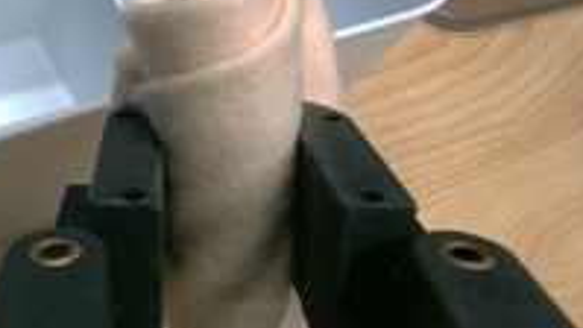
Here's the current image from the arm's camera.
[INFO] depth to the rolled beige cloth located at (229, 103) (mm): 84
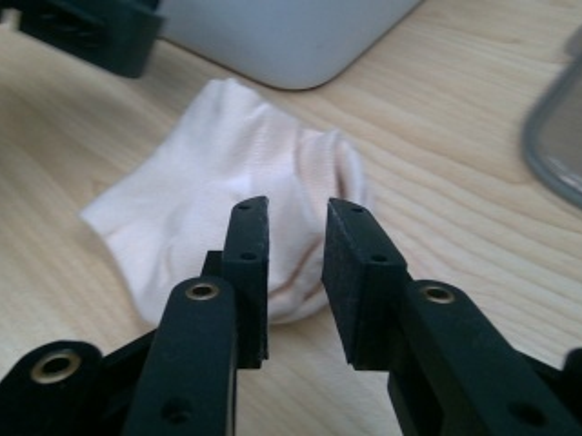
[INFO] depth to the cloth located at (190, 209) (mm): 134
